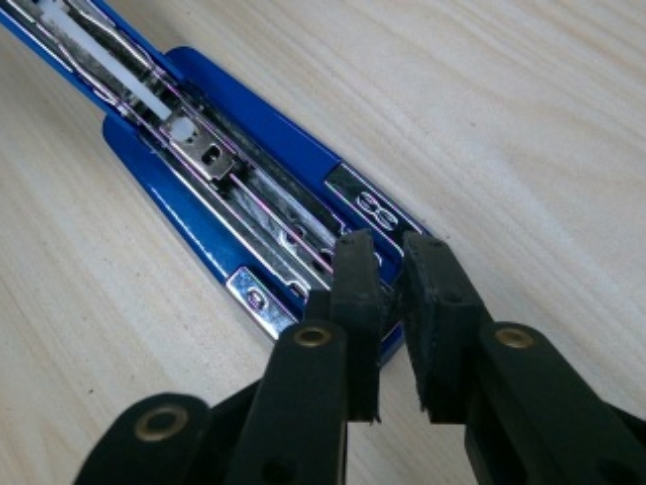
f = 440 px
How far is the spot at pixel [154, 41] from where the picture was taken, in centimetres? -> 18.6 centimetres.
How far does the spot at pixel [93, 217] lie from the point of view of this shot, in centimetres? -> 17.0 centimetres.
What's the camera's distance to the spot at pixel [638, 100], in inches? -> 5.5 inches.
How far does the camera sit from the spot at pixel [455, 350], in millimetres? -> 73 millimetres.
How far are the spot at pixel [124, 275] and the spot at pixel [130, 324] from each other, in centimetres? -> 1.8 centimetres.
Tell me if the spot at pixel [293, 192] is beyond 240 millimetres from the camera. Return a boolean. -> False
